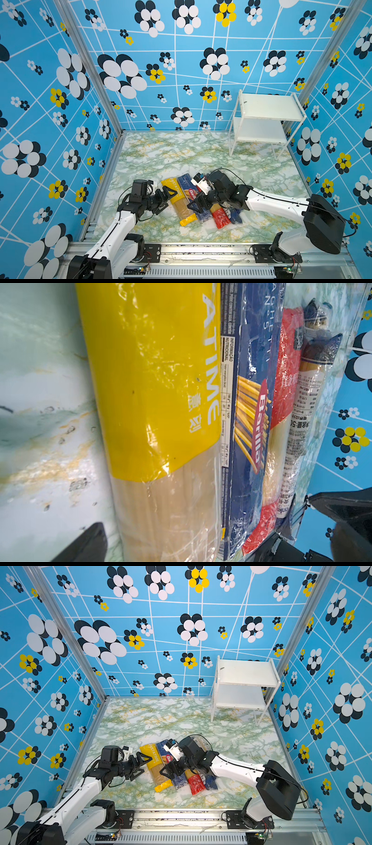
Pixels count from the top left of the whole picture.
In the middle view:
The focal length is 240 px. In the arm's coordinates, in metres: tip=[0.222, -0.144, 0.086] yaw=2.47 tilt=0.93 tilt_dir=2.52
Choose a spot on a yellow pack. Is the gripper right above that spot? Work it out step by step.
Yellow pack: pixel (157, 367)
Where the gripper would land: (130, 475)
Offset right in the picture ~ 0.017 m
Offset up in the picture ~ 0.052 m
Picture right, in the arm's axes = (cos(yaw), sin(yaw)) = (cos(2.47), sin(2.47)) = (-0.783, 0.622)
Picture up, in the arm's axes = (-sin(yaw), cos(yaw)) = (-0.622, -0.783)
Move = offset right * picture right + offset up * picture up = 0.017 * (-0.783, 0.622) + 0.052 * (-0.622, -0.783) = (-0.046, -0.030) m
New position = tip + move = (0.222, -0.144) + (-0.046, -0.030) = (0.176, -0.174) m
Distance to move = sqrt((-0.046)**2 + (-0.030)**2) = 0.055 m
Lined up (within 0.02 m)? 0.055 >= 0.02, so no
